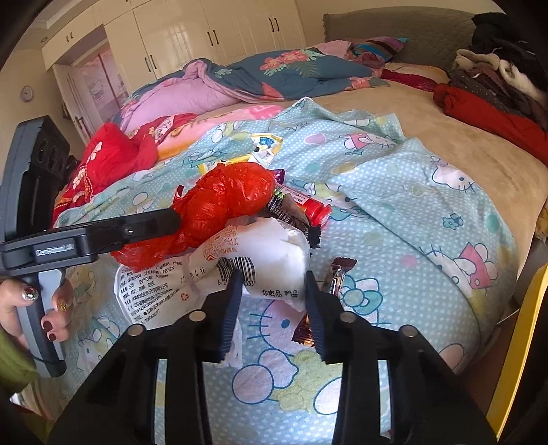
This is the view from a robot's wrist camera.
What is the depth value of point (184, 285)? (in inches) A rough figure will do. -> 5 inches from the camera.
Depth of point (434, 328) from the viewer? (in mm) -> 112 millimeters.
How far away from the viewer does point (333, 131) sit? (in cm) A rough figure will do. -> Estimated at 34 centimeters.
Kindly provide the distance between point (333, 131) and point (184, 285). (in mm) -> ~344 millimeters
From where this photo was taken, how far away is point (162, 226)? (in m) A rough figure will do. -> It's about 0.13 meters away.
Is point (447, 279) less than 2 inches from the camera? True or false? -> false
